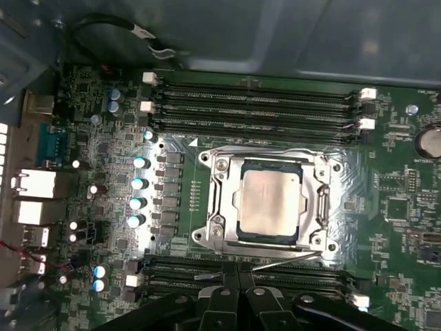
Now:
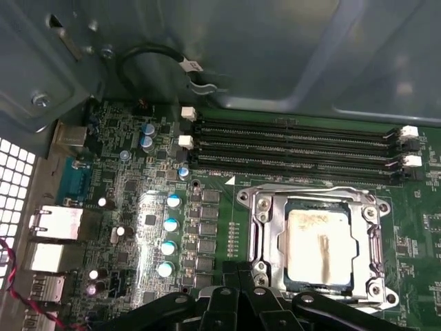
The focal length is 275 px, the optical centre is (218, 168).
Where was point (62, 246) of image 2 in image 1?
[41, 203]
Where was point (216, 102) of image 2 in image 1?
[181, 64]
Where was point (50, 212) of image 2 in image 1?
[28, 175]
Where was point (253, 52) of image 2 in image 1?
[200, 19]
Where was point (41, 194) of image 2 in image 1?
[19, 158]
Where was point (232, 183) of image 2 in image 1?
[195, 144]
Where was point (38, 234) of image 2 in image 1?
[20, 193]
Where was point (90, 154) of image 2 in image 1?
[63, 120]
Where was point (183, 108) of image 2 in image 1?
[144, 74]
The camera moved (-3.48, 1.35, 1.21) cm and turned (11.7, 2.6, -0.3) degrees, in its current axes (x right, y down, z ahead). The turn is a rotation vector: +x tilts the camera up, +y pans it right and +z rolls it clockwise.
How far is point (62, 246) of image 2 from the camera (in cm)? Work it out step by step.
In image 1: (41, 203)
Lens distortion: small
With the camera's turn undone = (41, 203) rotated by (-11.7, -2.6, 0.3) degrees = (13, 264)
Shift in x = 13 - 62 = -49 px
Pixels from centre = 13 - 218 = -205 px
Depth = (focal length * move right - pixels from centre * move ahead) / shift = (275 * (-3.48) - (-205) * 1.21) / (-49) = (-957 - (-248.05)) / (-49) = -708.95 / (-49) = 14.5 cm
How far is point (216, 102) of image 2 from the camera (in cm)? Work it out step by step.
In image 1: (181, 64)
Lens distortion: small
With the camera's turn undone = (181, 64) rotated by (-11.7, -2.6, 0.3) degrees = (171, 124)
Shift in x = 171 - 216 = -45 px
Pixels from centre = 171 - 218 = -47 px
Depth = (focal length * move right - pixels from centre * move ahead) / shift = (275 * (-3.48) - (-47) * 1.21) / (-45) = (-957 - (-56.87)) / (-45) = -900.13 / (-45) = 20.0 cm
